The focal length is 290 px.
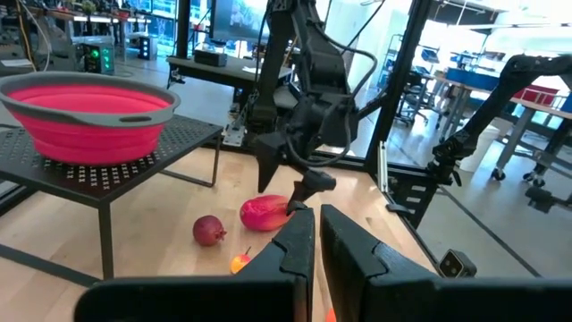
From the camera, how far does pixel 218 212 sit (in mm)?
554

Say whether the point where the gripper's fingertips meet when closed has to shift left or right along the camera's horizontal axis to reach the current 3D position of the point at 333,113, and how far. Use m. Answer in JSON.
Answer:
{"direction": "right", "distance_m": 0.054}

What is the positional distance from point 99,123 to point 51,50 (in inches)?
186.07

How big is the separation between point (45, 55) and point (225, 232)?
4.768 metres

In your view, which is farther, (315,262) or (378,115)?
(378,115)

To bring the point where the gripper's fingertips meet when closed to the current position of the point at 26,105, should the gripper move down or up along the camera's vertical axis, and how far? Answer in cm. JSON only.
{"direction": "up", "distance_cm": 7.6}

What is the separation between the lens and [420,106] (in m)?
4.769

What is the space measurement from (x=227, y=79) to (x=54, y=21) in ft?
13.189

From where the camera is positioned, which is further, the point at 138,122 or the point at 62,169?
the point at 62,169

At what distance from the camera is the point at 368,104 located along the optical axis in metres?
0.798

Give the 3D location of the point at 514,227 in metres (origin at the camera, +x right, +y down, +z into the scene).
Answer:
(1.990, 0.561, 2.517)

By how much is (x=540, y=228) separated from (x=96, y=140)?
346.0 cm

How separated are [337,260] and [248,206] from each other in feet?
1.413

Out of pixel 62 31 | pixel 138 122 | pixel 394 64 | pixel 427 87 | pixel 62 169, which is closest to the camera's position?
pixel 138 122

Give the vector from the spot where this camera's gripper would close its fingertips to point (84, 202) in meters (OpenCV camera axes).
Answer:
(-0.227, 0.022, 0.196)

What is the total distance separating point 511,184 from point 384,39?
2.791 m

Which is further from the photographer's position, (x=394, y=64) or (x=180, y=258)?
(x=394, y=64)

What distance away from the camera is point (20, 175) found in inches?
12.25

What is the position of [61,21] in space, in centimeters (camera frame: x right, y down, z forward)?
(-298.0, -186.3, 375.9)

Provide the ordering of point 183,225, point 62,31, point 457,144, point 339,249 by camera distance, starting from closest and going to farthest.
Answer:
point 339,249 < point 183,225 < point 457,144 < point 62,31

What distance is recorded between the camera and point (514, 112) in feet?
12.494

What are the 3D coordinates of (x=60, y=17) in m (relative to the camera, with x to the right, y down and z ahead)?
(-2.899, -1.862, 3.642)

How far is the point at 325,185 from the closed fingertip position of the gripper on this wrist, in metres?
0.358

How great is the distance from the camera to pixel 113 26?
14.487ft

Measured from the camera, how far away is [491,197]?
304.8 cm

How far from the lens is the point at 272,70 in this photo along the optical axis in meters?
0.707

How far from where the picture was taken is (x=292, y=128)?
486 millimetres
